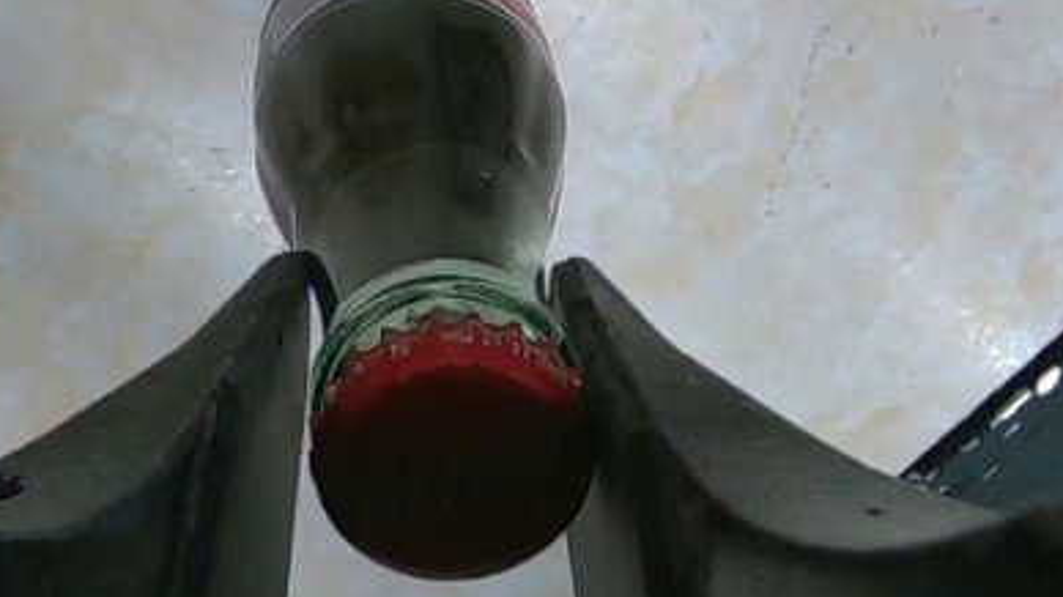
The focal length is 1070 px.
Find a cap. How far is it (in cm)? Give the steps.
Location: (453, 455)
Opposite edges: (424, 322), (478, 577)
Span in pixels = √((478 - 424)² + (577 - 322)²) = 261 px
True span ≈ 2.9 cm
Depth = focal length · true span / span in pixels = 1070 · 2.9 / 261 = 11.9 cm
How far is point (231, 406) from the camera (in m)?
0.10
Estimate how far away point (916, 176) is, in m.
0.37
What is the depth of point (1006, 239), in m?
0.38
